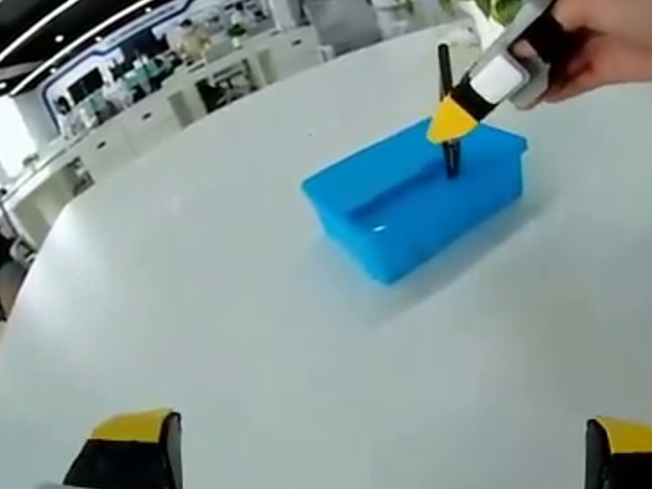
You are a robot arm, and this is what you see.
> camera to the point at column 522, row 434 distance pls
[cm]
16.4 centimetres
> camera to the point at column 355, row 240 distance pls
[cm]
27.6 centimetres
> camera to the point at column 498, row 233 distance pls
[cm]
28.2 centimetres
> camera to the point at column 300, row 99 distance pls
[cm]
79.5 centimetres
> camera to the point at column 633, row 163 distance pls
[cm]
27.8 centimetres
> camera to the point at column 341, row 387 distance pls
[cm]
23.1 centimetres
